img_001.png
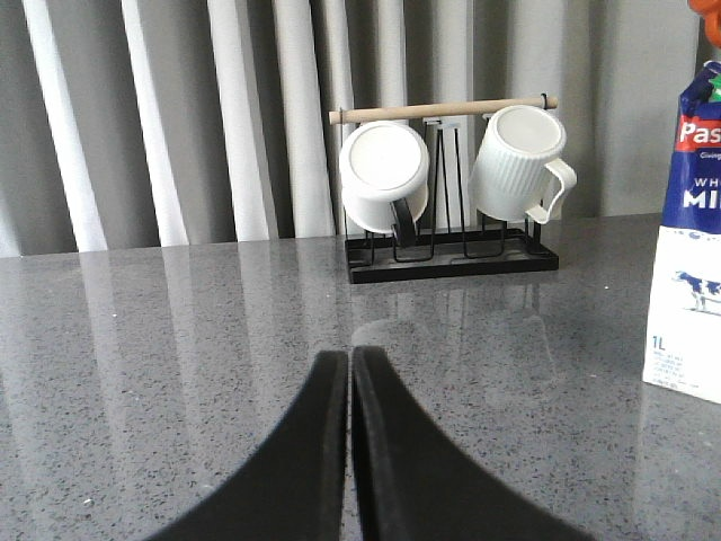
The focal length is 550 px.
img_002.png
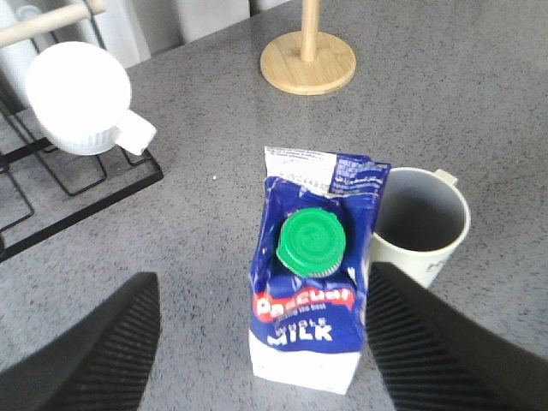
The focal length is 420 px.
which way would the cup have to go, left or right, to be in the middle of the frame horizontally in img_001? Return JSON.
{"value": "left"}
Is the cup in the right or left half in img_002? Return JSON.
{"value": "left"}
